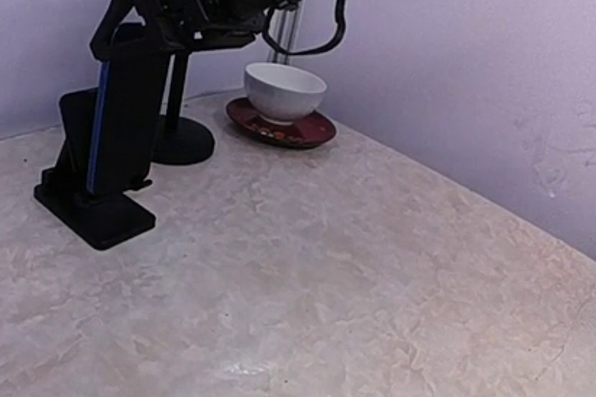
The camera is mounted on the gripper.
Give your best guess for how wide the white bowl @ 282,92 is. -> approximately 105 mm
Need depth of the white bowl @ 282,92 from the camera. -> approximately 666 mm
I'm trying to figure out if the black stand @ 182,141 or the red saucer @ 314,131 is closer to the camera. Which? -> the black stand
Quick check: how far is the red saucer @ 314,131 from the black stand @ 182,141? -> approximately 200 mm
